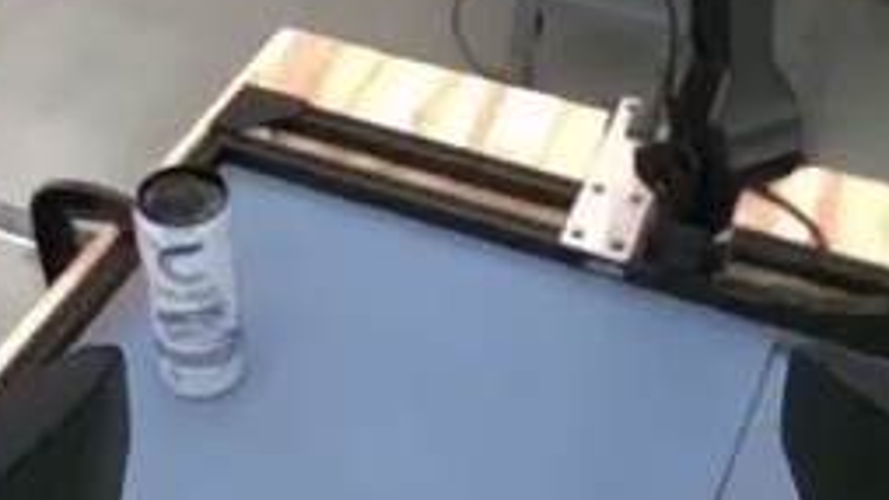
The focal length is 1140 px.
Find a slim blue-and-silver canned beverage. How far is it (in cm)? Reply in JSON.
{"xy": [183, 239], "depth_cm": 64.2}
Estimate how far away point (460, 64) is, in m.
2.403
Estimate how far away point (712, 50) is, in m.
0.714
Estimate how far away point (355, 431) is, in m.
0.722
